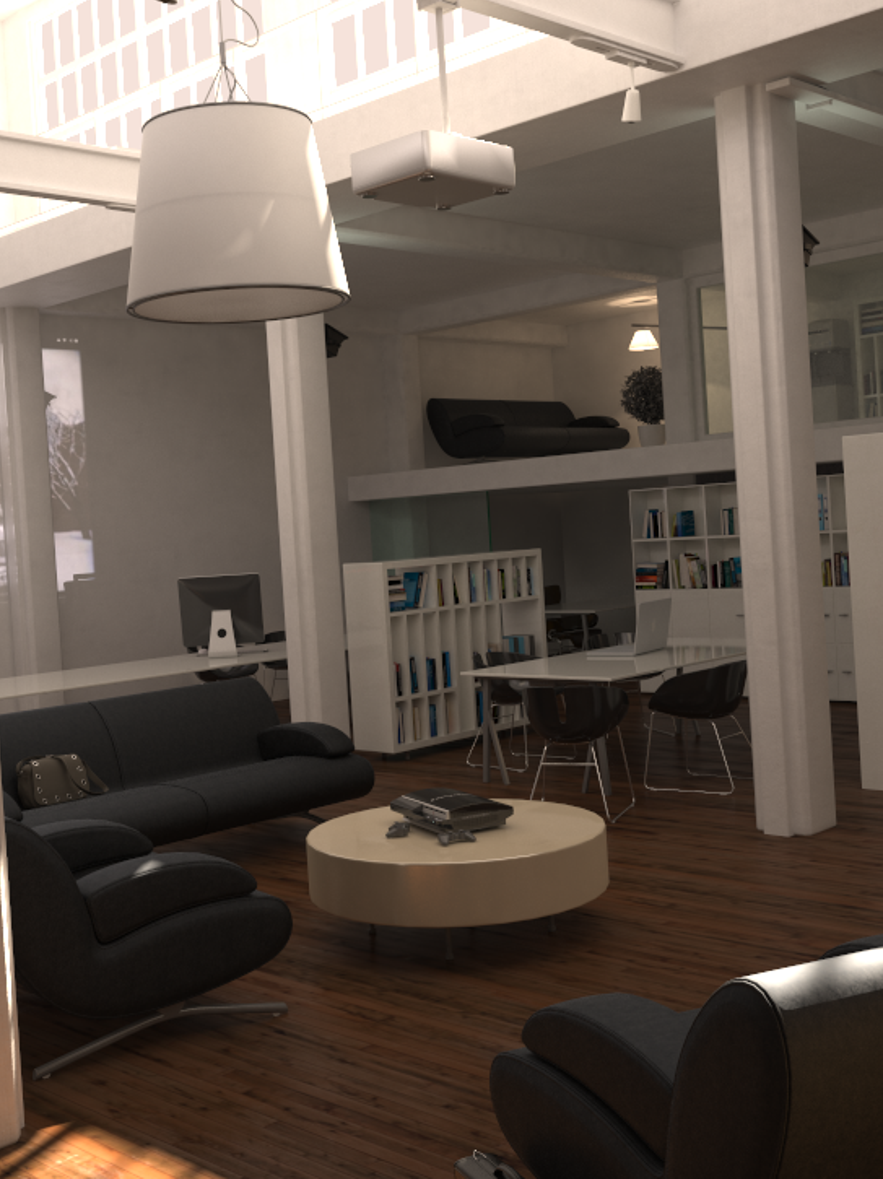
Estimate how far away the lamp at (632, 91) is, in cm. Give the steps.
Opposite edges: (635, 68), (628, 123)
Real size: about 34.2 cm
Apparent size = sqrt((635 - 628)^2 + (123 - 68)^2) = 55 px
Focal length: about 1440 px
Depth = focal length * real size / apparent size = 1440 * 34.2 / 55 = 895.4 cm
